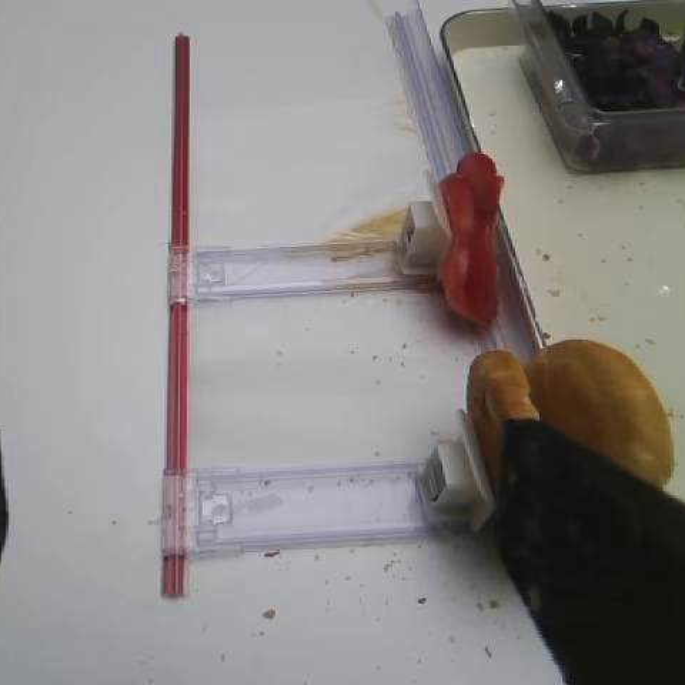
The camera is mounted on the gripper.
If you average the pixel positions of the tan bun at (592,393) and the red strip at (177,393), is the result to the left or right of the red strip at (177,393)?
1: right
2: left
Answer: 1
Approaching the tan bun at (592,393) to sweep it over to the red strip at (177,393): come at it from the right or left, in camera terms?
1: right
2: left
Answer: 1
